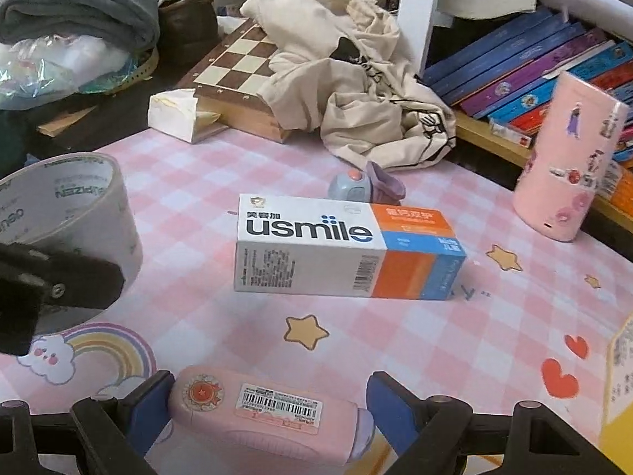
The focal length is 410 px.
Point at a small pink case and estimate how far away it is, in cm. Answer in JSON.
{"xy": [232, 407], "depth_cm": 12.3}
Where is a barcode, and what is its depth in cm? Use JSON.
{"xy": [366, 269], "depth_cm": 24.0}
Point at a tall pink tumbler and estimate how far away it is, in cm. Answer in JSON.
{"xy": [582, 125], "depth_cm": 26.6}
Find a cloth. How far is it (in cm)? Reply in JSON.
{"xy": [342, 78], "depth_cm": 37.1}
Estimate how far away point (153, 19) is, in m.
0.400
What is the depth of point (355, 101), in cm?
37.7
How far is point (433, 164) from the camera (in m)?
0.418
